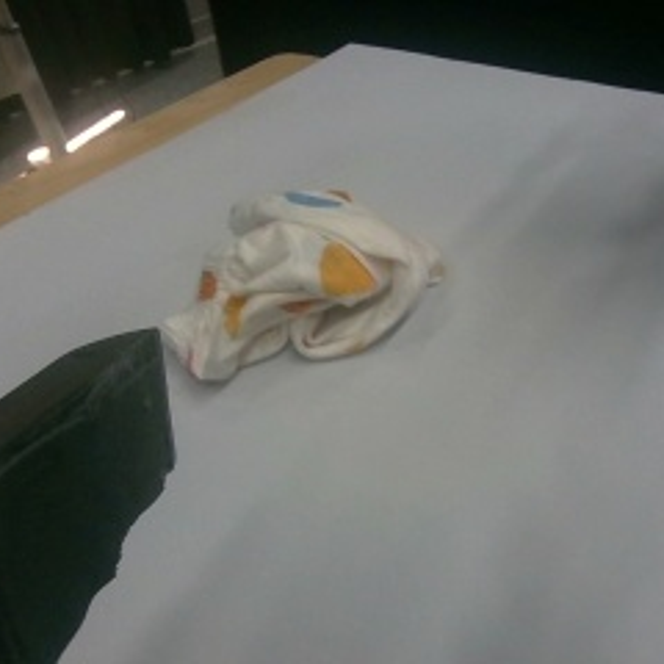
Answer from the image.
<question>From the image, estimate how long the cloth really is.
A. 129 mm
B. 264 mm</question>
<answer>A. 129 mm</answer>
